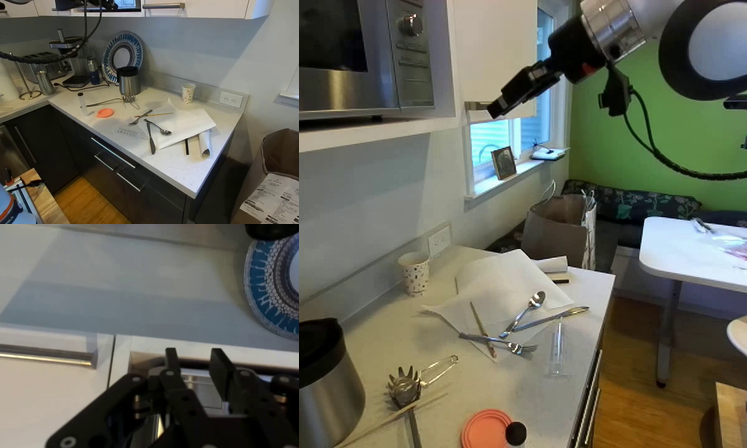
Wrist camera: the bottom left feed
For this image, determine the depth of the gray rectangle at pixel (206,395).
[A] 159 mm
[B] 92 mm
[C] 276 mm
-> C
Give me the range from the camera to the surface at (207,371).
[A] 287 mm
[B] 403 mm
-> A
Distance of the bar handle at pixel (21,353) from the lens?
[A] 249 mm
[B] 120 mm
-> A
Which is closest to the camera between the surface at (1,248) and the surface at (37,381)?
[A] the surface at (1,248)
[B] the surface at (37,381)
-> B
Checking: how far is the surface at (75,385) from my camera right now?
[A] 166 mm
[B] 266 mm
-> B
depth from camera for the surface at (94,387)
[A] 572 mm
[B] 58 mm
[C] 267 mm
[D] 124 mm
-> C
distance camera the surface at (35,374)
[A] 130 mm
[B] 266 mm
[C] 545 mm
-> B
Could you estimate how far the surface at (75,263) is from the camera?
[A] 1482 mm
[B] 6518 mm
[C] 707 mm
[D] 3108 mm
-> C
